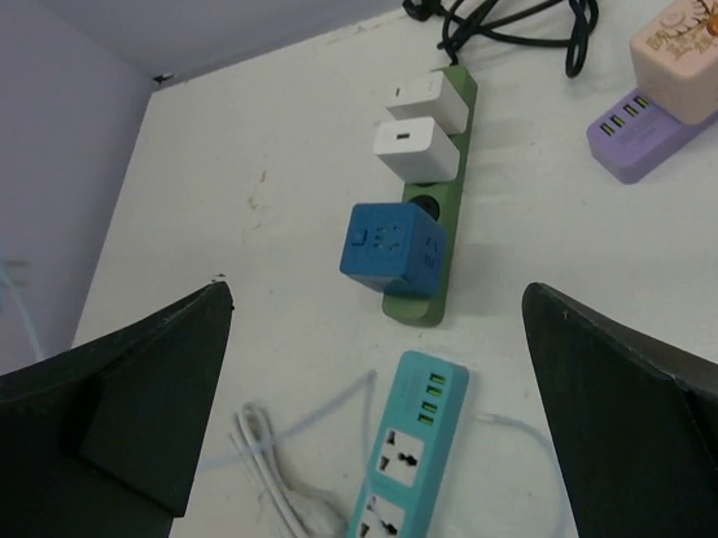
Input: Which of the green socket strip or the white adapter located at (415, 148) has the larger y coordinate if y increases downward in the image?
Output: the green socket strip
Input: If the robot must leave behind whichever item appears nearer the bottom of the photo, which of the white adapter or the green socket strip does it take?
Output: the white adapter
